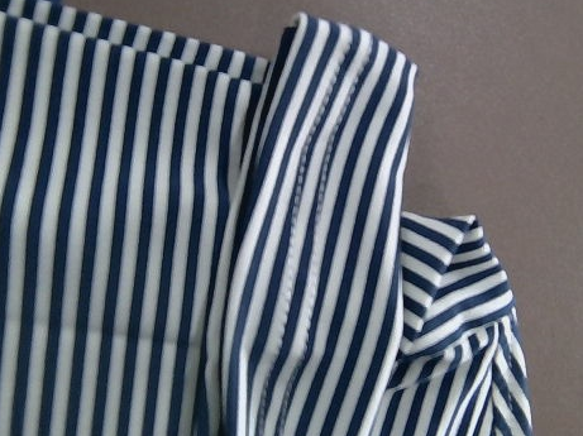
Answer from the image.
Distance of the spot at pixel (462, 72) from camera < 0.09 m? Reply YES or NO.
NO.
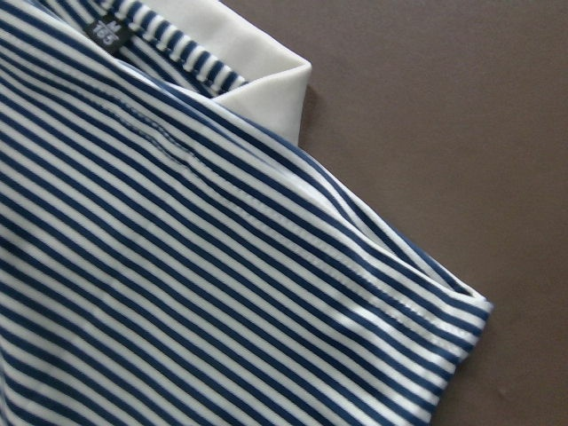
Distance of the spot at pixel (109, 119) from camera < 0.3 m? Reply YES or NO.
YES.
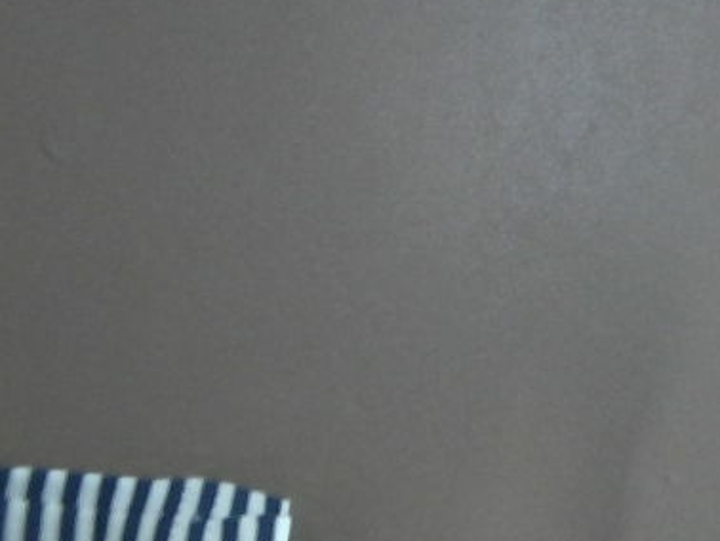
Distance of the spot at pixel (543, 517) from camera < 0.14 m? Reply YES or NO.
NO.
